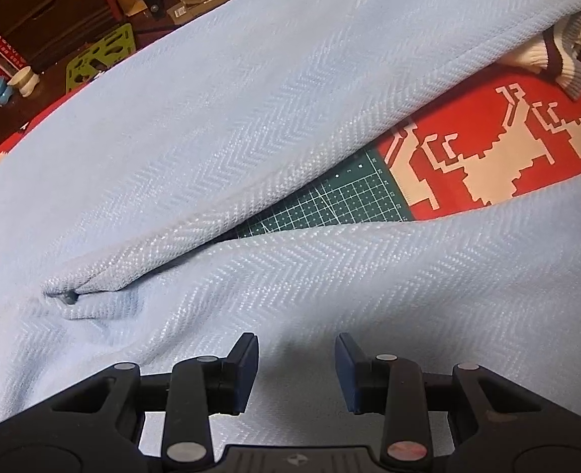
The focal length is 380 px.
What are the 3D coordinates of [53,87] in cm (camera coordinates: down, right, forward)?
(-60.8, -94.8, 118.9)

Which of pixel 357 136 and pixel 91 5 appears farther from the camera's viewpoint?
pixel 91 5

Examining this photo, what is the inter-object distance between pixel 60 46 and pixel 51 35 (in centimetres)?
6.9

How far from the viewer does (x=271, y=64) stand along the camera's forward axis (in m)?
0.301

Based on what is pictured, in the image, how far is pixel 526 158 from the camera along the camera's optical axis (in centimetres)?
24.8

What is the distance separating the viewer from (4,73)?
1.224 meters

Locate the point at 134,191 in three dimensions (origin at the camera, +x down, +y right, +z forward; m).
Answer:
(-0.038, -0.127, 0.285)

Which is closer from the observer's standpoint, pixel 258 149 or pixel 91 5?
pixel 258 149

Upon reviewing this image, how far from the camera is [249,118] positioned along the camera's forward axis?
0.284 m

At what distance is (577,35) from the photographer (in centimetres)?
22.7

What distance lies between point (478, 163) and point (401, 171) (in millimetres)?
62

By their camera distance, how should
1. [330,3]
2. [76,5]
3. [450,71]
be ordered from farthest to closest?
[76,5]
[330,3]
[450,71]

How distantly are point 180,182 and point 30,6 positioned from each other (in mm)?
1427

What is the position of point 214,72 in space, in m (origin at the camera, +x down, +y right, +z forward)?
(-0.151, -0.069, 0.315)

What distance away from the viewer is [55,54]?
1210 mm

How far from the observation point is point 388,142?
0.881 ft

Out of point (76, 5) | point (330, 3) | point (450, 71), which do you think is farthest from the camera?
point (76, 5)

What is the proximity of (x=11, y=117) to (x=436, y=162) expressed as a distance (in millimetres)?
1673

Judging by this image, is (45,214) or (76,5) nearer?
(45,214)

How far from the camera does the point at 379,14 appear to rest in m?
0.282

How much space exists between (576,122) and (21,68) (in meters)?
1.898

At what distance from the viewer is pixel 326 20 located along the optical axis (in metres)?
0.299

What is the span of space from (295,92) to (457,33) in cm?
14.6
